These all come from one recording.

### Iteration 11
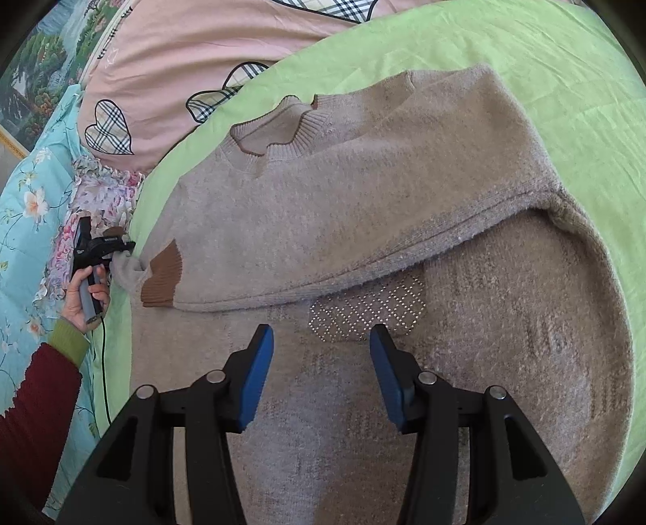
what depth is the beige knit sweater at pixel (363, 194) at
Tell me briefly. Close to 17.7 cm.
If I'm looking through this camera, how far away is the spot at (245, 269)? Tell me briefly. Somewhere near 20.0 cm.
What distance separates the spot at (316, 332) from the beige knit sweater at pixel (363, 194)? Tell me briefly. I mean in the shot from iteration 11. 10.4 cm or so.
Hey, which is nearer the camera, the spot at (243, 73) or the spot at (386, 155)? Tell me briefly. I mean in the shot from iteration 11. The spot at (386, 155) sits closer.

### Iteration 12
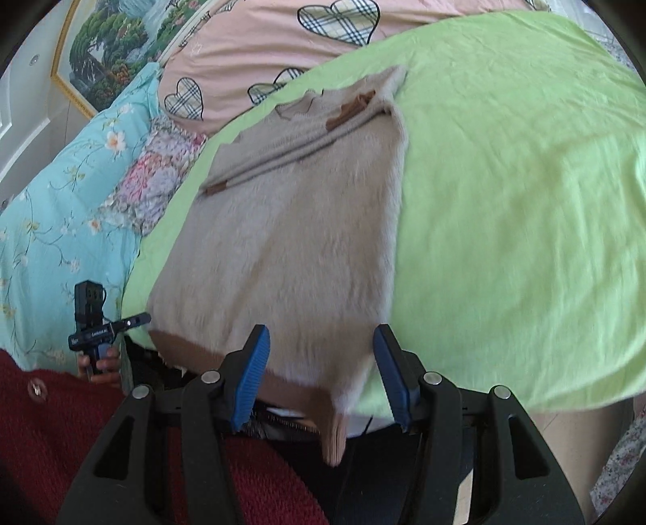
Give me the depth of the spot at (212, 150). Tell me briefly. The depth is 68.4 cm.
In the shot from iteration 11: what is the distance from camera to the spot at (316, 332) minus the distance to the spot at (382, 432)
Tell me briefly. Close to 4.9 cm.
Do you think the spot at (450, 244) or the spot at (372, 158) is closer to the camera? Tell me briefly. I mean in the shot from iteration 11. It's the spot at (450, 244).
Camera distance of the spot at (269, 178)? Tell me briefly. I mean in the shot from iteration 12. Somewhere near 36.2 cm.
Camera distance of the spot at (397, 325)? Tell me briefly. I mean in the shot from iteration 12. 13.0 cm.
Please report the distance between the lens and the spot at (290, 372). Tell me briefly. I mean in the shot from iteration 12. Depth: 15.1 cm.
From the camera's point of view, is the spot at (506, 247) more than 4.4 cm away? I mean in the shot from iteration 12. yep
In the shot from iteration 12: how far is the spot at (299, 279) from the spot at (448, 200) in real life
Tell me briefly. About 12.1 cm.
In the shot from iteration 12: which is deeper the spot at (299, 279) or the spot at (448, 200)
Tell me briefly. The spot at (299, 279), it's more distant.
